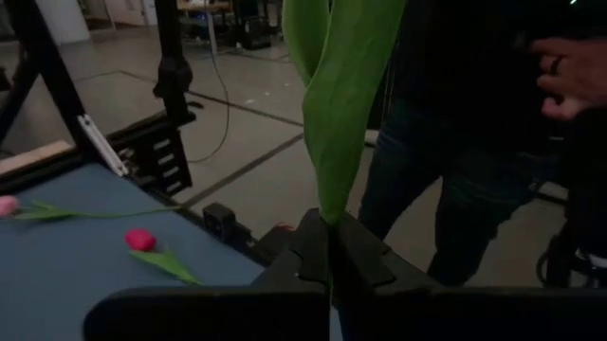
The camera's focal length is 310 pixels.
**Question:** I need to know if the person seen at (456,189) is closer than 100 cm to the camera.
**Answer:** yep

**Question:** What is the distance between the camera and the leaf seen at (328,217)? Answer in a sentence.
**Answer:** Measured from the camera, the leaf seen at (328,217) is 9.3 cm away.

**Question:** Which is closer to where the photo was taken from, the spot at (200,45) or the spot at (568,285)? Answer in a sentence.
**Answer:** Between the spot at (200,45) and the spot at (568,285), the one that comes first in depth is the spot at (568,285).

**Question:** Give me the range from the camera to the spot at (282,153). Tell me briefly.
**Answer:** The depth of the spot at (282,153) is 221.8 cm.

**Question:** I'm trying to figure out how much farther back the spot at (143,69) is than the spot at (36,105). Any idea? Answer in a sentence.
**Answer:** With the spot at (36,105) set to zero depth, the spot at (143,69) sits at 95.7 cm.

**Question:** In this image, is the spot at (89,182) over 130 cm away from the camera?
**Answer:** nope

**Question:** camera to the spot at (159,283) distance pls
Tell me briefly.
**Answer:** The depth at the spot at (159,283) is 41.0 cm.

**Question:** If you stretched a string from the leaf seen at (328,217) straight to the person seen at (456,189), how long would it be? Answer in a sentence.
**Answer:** The person seen at (456,189) lies at a distance from the leaf seen at (328,217) of about 71.0 cm.

